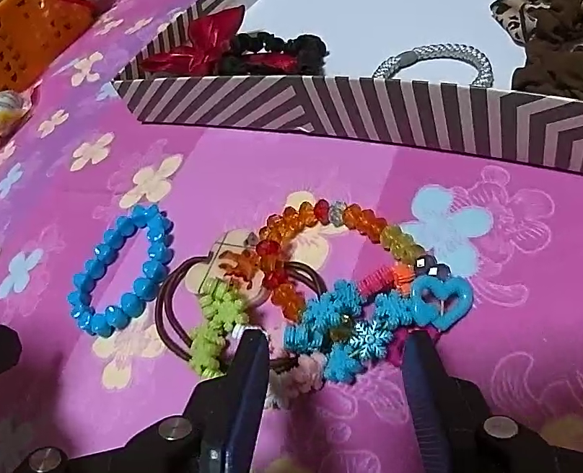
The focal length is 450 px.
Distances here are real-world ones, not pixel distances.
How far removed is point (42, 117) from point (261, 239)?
34.9 cm

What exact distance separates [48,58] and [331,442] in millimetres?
608

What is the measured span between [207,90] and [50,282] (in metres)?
0.14

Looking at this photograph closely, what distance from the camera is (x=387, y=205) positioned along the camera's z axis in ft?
0.57

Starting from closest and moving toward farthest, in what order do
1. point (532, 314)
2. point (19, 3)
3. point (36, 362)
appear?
point (532, 314)
point (36, 362)
point (19, 3)

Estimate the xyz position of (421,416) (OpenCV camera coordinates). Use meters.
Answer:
(0.030, 0.042, 0.095)

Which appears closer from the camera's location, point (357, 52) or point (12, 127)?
point (357, 52)

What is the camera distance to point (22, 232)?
0.886 feet

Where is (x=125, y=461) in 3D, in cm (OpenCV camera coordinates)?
(-3.1, 4.1, 7.0)

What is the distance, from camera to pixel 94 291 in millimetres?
205

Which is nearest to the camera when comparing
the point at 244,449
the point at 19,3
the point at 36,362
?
the point at 244,449

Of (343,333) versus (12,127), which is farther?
(12,127)

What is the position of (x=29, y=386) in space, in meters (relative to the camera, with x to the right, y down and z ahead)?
(-0.131, 0.073, 0.184)

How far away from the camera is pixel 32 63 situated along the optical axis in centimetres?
49.4

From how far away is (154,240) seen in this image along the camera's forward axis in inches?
7.88

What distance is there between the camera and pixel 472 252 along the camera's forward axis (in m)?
0.15

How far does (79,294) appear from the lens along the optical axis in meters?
0.20

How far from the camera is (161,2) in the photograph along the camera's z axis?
480 mm

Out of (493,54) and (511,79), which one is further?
(493,54)

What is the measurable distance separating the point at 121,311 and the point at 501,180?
0.17 m

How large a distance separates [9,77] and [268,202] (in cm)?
48.3

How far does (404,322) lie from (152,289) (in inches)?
4.29

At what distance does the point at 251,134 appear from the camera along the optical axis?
9.14 inches
